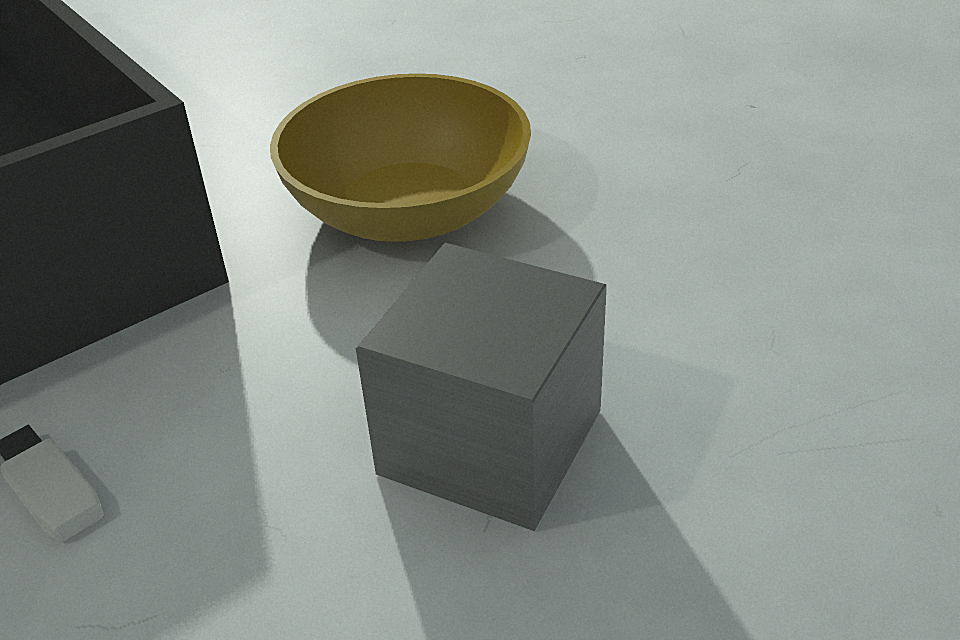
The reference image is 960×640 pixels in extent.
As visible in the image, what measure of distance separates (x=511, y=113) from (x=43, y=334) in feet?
0.635

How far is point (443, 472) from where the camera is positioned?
0.966ft

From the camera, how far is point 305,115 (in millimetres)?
420

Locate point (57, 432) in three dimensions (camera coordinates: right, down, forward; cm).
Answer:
(-13.5, 3.6, 33.1)

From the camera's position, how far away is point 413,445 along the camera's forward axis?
293mm

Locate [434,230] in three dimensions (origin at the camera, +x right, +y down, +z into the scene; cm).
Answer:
(-1.7, -3.3, 37.8)

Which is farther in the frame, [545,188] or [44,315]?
[545,188]

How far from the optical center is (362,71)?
51.3 centimetres

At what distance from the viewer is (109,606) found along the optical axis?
0.279 meters

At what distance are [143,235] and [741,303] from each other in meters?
0.209

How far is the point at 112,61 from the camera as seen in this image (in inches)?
14.32

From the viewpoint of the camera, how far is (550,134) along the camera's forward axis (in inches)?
18.09

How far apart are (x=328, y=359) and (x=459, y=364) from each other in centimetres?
9.4

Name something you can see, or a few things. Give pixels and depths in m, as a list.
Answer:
- bowl (401,154): 0.440 m

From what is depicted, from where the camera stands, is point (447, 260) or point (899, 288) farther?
point (899, 288)

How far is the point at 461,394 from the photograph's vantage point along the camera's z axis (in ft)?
0.885

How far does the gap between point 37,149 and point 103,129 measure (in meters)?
0.021
